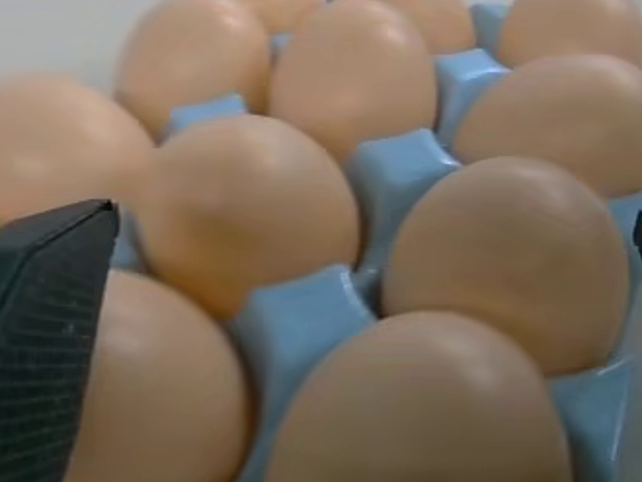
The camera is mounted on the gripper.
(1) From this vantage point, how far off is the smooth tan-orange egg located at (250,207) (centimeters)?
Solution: 13.8 cm
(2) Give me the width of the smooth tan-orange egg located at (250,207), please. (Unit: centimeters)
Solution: 4.0 cm
